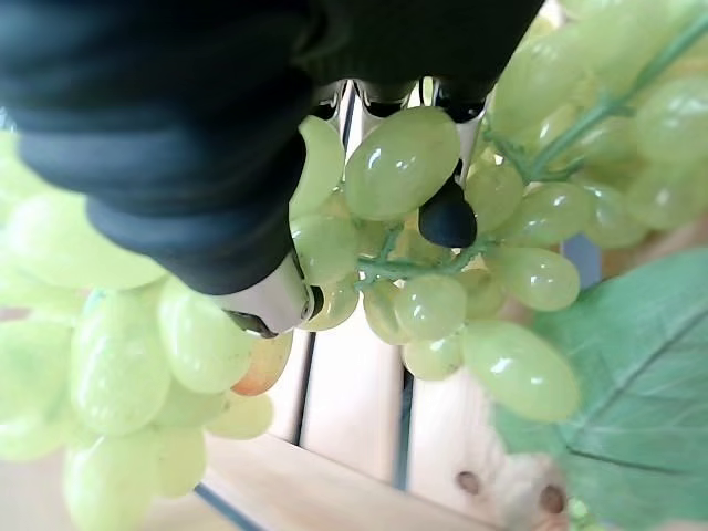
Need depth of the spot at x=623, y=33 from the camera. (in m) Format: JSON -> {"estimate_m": 0.110}
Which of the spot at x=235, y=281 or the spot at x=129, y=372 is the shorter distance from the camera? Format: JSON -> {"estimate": "spot at x=235, y=281"}
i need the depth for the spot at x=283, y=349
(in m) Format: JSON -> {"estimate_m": 0.134}
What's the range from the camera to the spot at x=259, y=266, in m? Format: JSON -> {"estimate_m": 0.073}
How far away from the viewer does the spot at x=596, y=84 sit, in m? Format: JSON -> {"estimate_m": 0.121}
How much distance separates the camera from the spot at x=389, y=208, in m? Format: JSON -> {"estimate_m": 0.102}
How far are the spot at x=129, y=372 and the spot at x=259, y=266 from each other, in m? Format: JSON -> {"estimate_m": 0.069}
